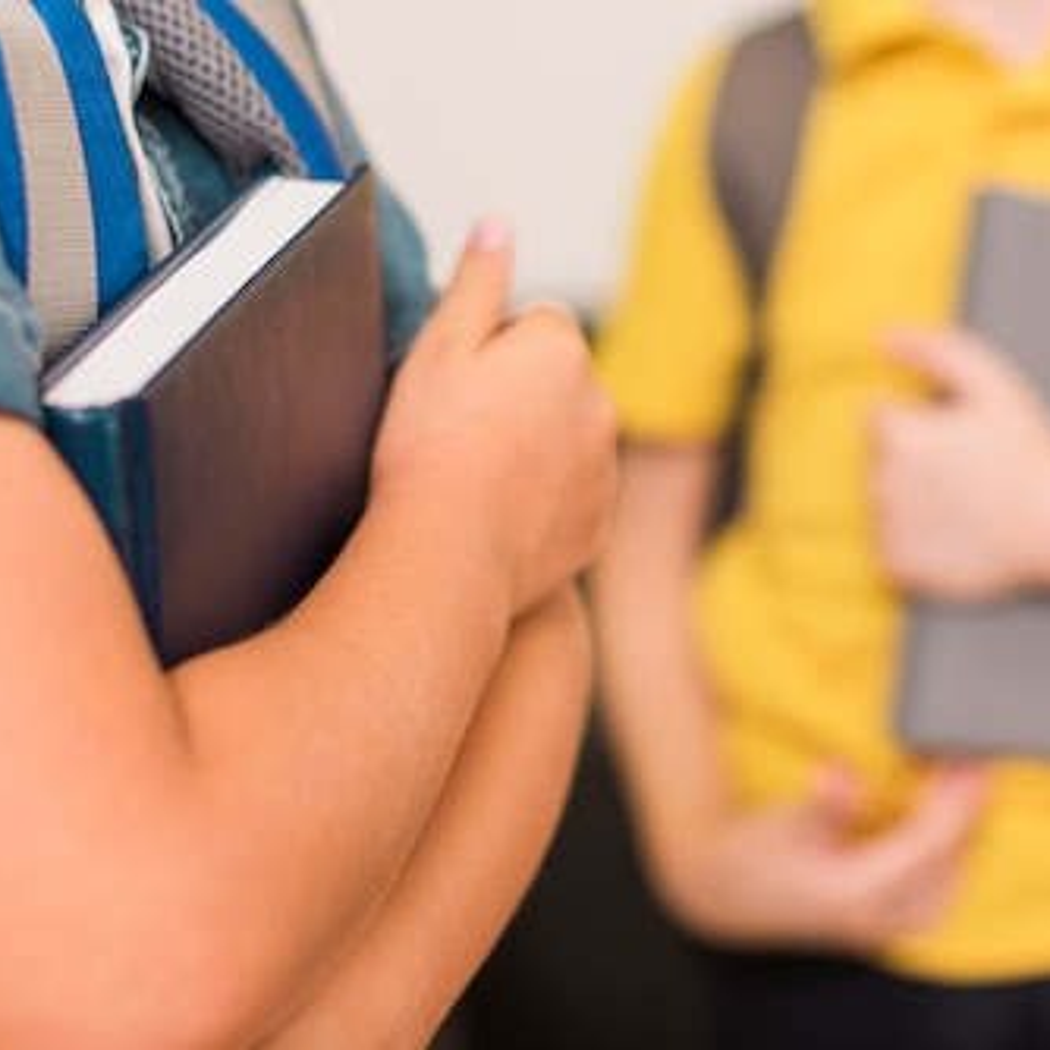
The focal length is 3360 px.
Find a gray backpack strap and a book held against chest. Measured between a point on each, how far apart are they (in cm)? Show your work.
Gray backpack strap: pixel (756, 190), depth ≈ 154.0 cm
Book held against chest: pixel (231, 413), depth ≈ 94.5 cm
Difference across the image ≈ 21.4 cm
Depth difference = 154.0 - 94.5 = 59.5 cm
Distance = √(difference across the image² + depth difference²) = √(21.4² + 59.5²) = 63.2 cm
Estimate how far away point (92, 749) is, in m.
0.875
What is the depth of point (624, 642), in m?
1.616
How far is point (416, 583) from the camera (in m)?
0.957
